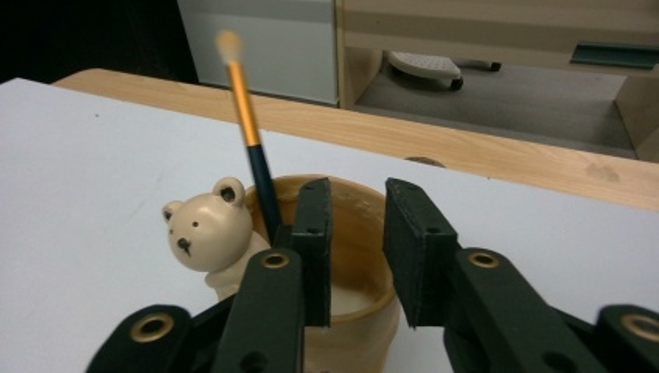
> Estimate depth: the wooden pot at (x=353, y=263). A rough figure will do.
That's 18 cm.
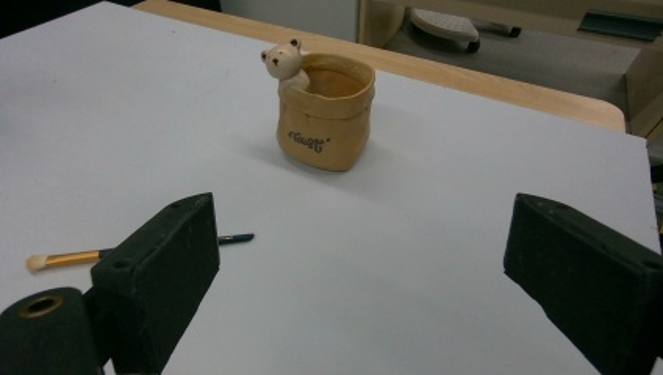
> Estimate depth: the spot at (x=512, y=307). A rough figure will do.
That's 22 cm.
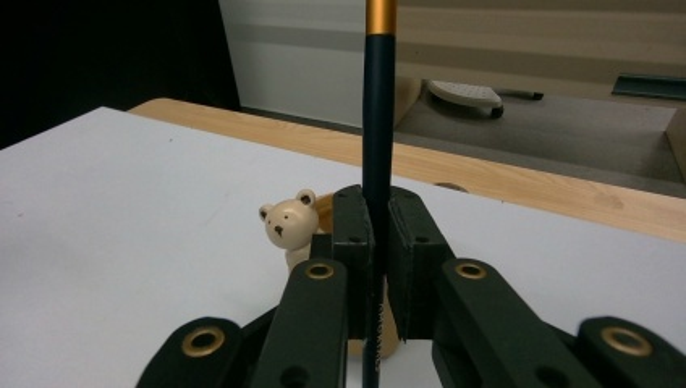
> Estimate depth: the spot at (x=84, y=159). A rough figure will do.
That's 43 cm.
